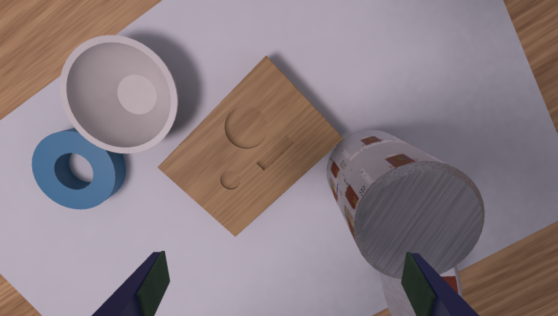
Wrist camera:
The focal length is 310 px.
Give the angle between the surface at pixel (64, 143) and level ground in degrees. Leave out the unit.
0
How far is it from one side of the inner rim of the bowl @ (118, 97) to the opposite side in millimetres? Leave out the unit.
76
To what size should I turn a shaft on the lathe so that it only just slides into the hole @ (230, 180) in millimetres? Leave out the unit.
17
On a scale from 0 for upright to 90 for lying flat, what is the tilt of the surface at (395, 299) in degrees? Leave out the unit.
0
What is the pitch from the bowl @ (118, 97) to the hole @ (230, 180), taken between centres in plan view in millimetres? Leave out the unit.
104
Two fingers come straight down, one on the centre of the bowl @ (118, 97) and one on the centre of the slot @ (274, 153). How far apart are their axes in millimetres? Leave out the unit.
124
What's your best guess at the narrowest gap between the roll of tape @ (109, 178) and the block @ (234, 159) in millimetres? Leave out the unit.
36
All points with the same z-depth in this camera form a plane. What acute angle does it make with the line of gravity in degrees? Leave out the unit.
75
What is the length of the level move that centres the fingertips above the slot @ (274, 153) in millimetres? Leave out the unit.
19
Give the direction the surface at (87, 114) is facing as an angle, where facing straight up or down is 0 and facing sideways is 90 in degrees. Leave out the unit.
61
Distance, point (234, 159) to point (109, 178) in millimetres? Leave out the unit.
107
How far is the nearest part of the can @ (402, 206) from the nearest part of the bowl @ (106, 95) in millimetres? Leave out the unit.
129
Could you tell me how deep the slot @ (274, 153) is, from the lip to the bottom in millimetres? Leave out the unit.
3
